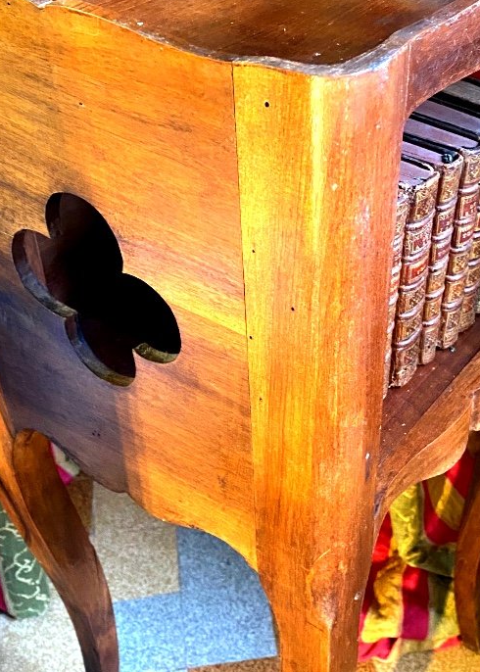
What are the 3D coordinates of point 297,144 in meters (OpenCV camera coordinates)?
(0.03, -0.10, 0.48)

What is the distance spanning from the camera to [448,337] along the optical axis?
832 mm

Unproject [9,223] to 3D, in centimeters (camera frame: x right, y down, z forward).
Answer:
(-18, -9, 70)

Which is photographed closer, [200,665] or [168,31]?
[168,31]

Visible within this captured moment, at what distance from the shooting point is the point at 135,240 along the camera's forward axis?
2.02 feet

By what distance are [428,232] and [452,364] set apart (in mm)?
165

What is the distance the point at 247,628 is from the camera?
1.37 meters

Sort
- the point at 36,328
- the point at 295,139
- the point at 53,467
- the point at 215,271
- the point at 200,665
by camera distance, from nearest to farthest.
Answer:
the point at 295,139 → the point at 215,271 → the point at 36,328 → the point at 53,467 → the point at 200,665

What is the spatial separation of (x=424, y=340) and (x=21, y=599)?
89 cm

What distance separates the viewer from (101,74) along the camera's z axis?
0.55 metres

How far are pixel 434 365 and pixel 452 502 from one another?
575 mm

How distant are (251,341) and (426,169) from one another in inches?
8.7

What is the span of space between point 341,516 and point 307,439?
0.27 feet

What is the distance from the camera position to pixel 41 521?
0.97 metres

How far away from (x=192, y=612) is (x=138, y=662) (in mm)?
117

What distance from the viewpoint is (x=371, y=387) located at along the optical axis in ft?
1.95

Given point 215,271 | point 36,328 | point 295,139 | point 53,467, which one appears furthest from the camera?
point 53,467

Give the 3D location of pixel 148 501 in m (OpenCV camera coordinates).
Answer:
(-0.08, 0.14, 0.78)

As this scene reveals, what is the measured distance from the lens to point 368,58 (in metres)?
0.47

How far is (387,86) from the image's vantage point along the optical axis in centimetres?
48

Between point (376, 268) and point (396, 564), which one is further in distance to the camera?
point (396, 564)

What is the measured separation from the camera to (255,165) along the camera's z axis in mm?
501

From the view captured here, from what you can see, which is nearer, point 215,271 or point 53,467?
point 215,271
